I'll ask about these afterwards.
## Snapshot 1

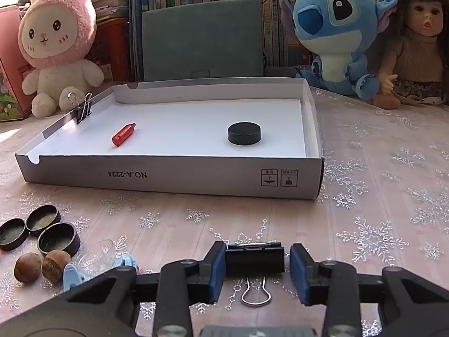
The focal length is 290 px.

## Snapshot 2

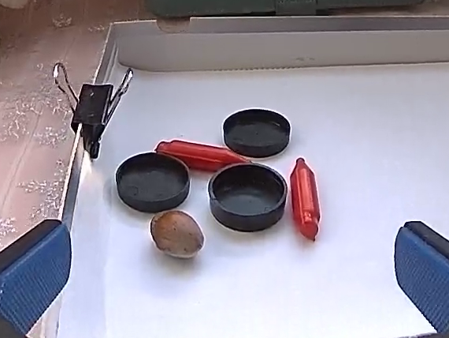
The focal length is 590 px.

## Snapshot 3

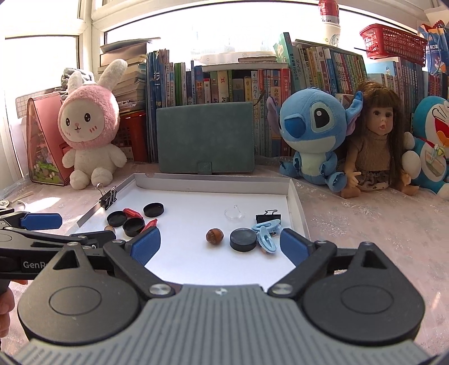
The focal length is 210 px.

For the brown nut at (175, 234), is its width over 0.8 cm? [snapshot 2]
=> Yes.
